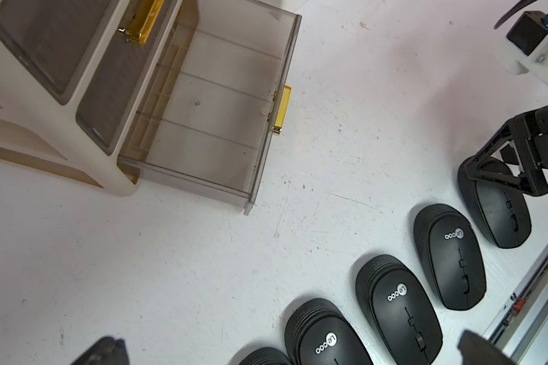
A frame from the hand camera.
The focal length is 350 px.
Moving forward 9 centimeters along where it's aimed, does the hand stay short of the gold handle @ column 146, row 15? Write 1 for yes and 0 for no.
1
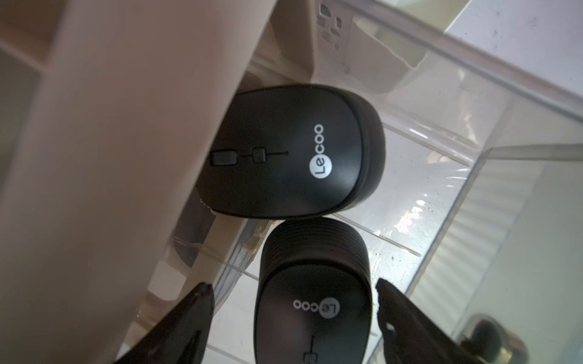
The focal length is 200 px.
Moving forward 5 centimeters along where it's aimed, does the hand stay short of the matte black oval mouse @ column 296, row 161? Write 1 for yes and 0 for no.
0
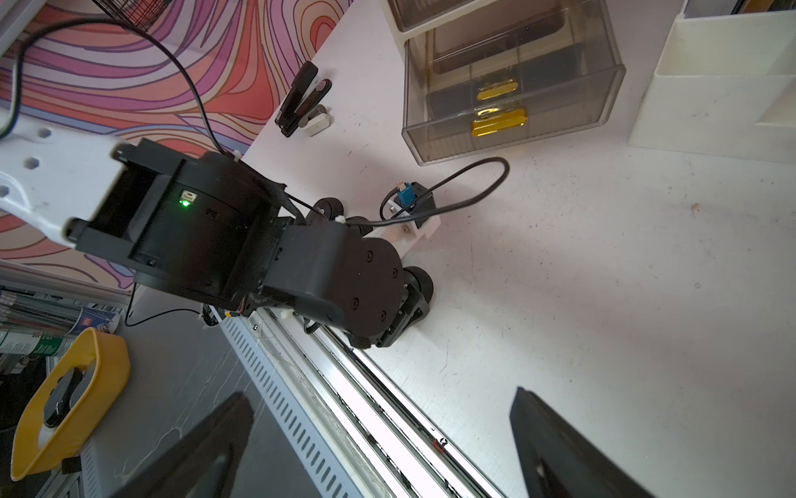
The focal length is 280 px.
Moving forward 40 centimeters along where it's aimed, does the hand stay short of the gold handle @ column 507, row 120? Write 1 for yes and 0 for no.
0
